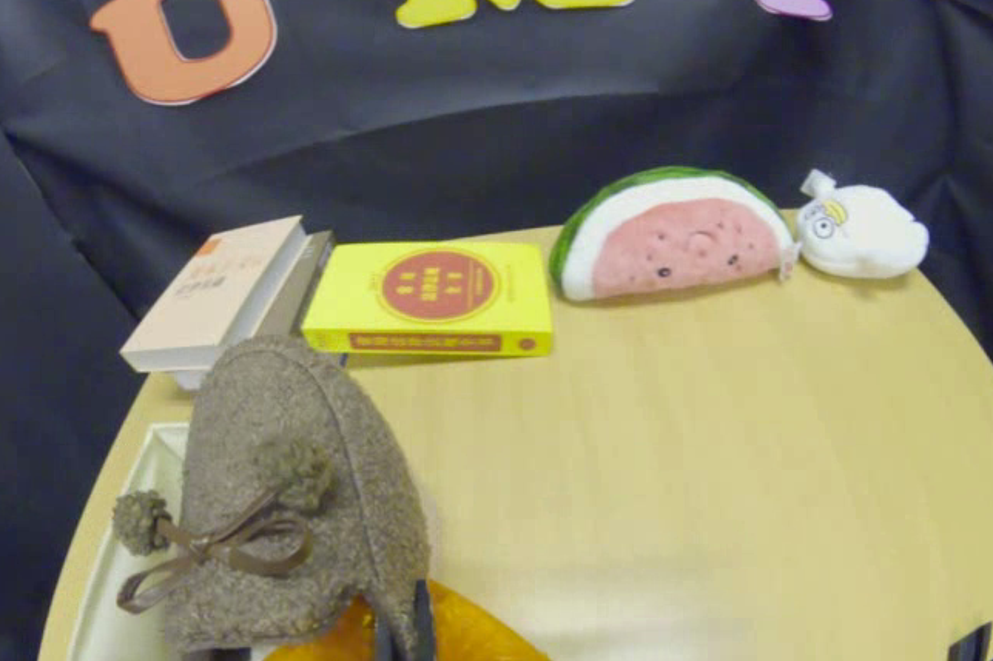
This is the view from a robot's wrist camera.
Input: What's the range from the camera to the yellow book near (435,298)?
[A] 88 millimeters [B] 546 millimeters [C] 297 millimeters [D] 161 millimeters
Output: B
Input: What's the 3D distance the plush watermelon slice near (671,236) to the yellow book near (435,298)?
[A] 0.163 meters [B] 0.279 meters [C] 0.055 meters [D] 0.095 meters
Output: B
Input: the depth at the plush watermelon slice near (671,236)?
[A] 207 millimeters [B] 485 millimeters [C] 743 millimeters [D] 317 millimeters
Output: B
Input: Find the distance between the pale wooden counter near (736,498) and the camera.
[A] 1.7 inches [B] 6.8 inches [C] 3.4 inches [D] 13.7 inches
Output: D
